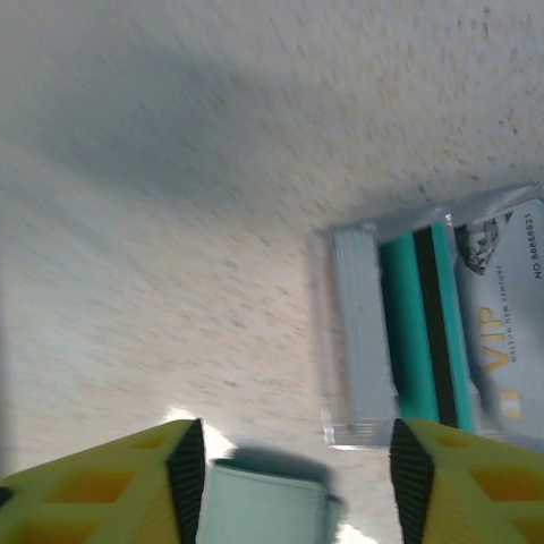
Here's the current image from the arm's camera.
Determine how far the end effector tips are from the teal card at (x=408, y=329). -> 11.7 centimetres
Relative to my fingertips, how far to the side is the grey card at (x=516, y=329)? -> right by 8.4 centimetres
How much does the wrist need to advance for the fingertips to be even with the grey card at (x=516, y=329)? -> 7.5 centimetres
